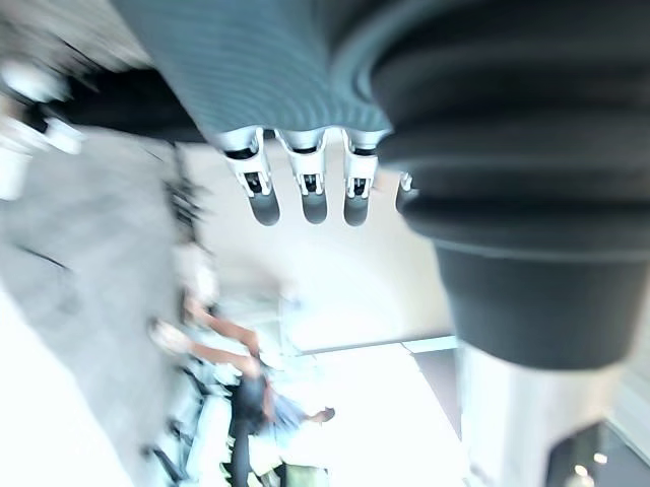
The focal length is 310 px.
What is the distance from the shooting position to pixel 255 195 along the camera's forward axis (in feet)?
0.46

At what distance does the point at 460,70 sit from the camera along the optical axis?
0.172 ft

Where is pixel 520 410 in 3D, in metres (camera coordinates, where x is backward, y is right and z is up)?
(-0.083, 0.050, -0.042)

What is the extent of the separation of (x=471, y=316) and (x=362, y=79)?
0.06 meters

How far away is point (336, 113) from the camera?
0.09 metres

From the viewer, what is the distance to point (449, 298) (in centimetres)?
8.4

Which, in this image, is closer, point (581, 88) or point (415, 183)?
point (581, 88)

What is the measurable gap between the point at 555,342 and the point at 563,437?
0.120 ft

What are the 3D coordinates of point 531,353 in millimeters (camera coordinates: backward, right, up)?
(-70, 45, -23)

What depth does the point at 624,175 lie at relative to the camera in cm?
5.1

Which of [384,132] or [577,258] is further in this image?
[384,132]

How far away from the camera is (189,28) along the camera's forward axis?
0.07 meters

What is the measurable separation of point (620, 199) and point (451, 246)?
0.097 feet

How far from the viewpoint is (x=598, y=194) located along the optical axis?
2.11 inches

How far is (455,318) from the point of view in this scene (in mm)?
85

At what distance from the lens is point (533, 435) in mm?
84

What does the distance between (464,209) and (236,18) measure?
61mm

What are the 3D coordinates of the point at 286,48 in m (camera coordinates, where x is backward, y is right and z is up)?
(-0.068, -0.010, 0.045)

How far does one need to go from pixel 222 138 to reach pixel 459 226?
75mm

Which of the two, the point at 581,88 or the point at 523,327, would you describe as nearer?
the point at 581,88
